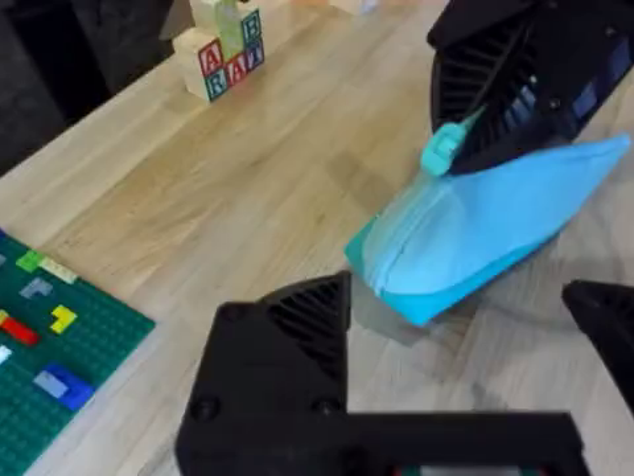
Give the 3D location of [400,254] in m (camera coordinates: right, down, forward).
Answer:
(0.049, 0.010, 0.278)

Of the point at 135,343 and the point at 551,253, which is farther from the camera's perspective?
the point at 551,253

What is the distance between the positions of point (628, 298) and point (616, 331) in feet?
0.055

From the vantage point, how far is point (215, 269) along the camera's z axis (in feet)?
1.247

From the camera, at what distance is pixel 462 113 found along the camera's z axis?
0.250 meters

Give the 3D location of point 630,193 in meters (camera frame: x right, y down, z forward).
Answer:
(0.284, -0.040, 0.416)

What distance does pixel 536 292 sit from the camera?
35.9 centimetres

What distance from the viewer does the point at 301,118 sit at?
19.01 inches

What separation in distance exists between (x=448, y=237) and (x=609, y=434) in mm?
171

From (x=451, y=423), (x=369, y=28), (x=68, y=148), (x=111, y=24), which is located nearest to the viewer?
(x=451, y=423)

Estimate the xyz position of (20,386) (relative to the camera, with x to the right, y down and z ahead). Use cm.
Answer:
(-19.0, 9.6, 32.6)

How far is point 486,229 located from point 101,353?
0.269 m

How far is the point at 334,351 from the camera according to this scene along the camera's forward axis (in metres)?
0.159

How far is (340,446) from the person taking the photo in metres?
0.106

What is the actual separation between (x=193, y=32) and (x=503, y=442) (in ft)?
1.528

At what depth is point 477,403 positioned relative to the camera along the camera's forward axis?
0.311 m

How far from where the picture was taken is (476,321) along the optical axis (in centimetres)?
34.6

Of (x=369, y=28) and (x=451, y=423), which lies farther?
(x=369, y=28)

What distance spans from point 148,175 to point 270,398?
348 millimetres

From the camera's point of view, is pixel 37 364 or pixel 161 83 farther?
pixel 161 83

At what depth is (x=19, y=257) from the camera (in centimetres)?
38.5

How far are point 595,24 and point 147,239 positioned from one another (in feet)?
1.103

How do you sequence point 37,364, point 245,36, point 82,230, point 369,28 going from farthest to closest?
point 369,28 > point 245,36 > point 82,230 > point 37,364
